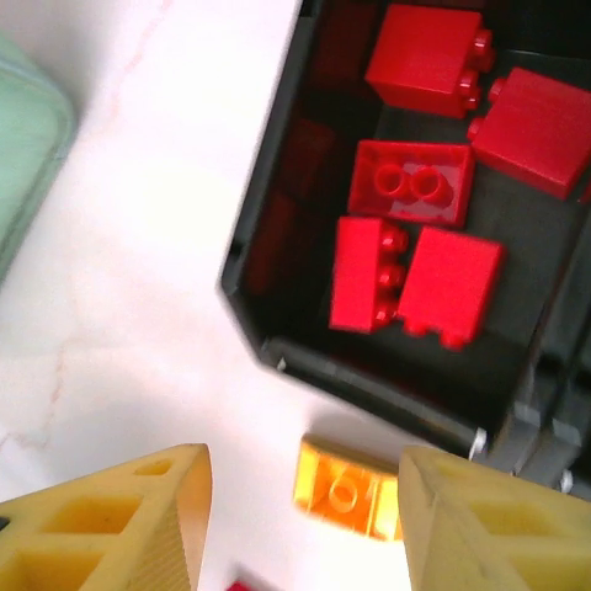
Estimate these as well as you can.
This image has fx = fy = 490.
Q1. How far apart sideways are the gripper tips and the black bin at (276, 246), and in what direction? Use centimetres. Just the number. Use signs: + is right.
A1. -1.1

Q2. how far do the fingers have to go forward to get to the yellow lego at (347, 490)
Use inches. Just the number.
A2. 3.7

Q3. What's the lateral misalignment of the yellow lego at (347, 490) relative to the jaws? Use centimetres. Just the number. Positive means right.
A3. +2.1

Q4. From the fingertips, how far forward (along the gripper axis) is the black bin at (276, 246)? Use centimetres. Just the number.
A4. 11.7

